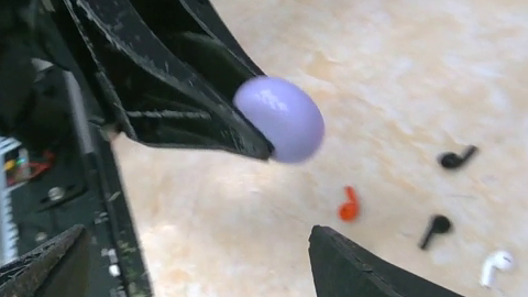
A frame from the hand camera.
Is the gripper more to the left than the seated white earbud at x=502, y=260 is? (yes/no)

yes

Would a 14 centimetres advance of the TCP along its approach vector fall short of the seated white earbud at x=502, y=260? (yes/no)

no

